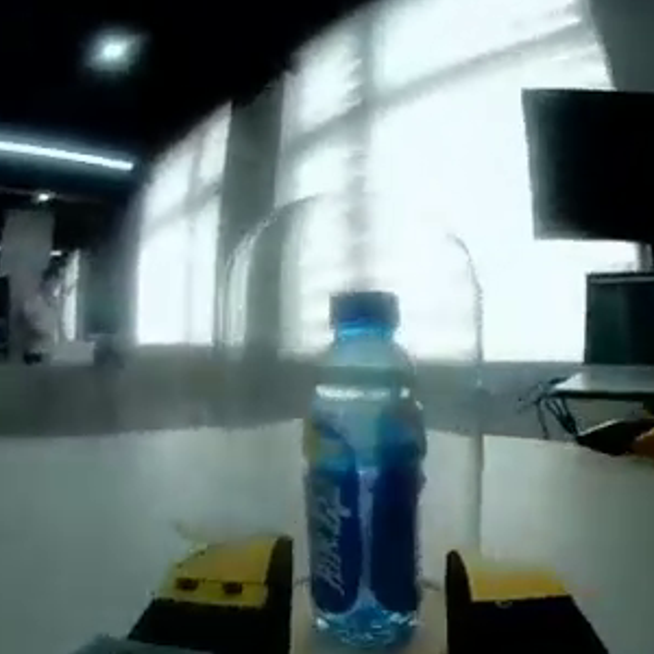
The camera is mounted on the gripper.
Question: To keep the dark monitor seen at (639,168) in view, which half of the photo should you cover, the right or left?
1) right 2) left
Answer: 2)

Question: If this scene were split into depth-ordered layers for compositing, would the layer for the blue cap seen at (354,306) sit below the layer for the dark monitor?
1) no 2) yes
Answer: 1)

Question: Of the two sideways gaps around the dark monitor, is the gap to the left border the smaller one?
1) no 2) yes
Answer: 1)

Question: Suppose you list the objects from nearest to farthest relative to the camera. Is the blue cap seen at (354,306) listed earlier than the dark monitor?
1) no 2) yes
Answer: 2)

